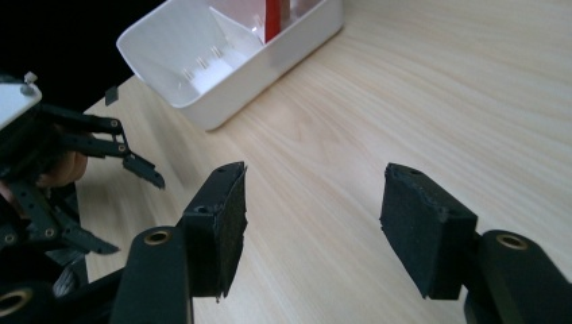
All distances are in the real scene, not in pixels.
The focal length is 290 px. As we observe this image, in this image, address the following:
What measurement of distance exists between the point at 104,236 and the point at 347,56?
0.321 meters

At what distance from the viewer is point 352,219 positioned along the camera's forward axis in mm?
216

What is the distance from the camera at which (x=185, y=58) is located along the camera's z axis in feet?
1.278

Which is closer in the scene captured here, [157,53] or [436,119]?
[436,119]

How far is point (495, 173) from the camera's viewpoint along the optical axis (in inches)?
7.81

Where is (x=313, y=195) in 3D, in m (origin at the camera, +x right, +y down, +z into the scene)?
(0.023, 0.027, 0.240)

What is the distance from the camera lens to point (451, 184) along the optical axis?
0.205 m

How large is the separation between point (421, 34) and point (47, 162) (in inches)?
14.43

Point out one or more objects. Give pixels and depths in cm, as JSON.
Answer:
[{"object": "red packet", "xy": [275, 19], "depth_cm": 28.6}, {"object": "white divided plastic bin", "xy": [223, 57], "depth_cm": 40.6}]

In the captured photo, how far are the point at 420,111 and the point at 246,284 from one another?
199mm

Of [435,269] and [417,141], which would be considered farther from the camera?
[417,141]

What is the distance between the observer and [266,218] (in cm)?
24.4

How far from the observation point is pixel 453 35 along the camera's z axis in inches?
11.11

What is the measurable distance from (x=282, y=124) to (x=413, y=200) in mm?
224

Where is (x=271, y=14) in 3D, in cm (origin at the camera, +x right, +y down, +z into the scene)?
(-1.3, -14.2, 28.1)

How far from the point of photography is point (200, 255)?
0.072 meters

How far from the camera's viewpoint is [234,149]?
304 mm

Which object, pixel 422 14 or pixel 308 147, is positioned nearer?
pixel 308 147
